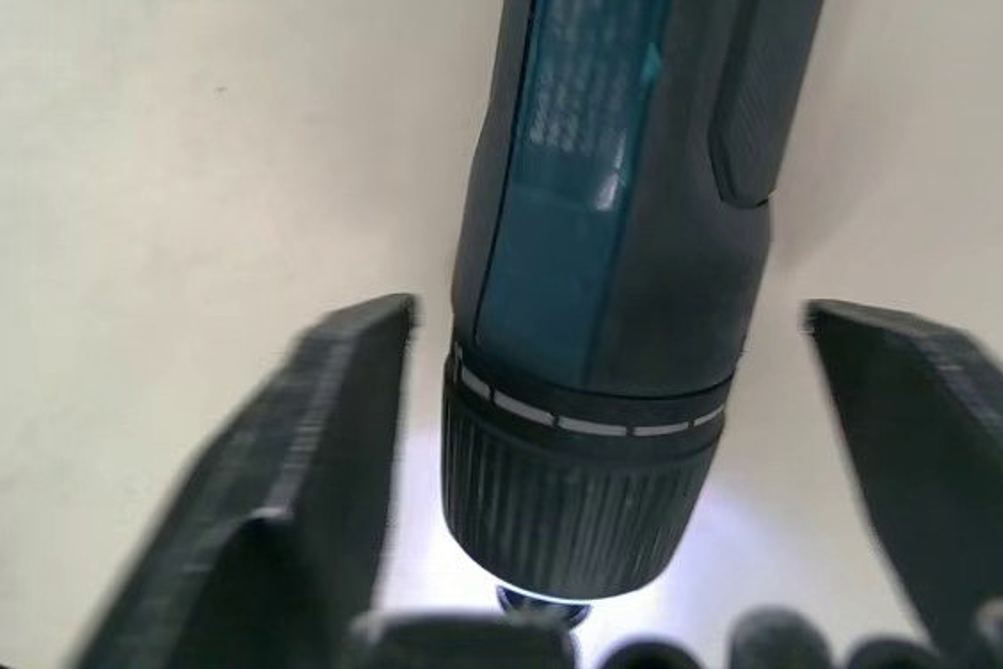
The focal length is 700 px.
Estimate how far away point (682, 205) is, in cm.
7.7
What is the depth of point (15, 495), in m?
0.132
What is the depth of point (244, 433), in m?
0.066
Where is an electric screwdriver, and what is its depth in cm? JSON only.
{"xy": [628, 187], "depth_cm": 7.5}
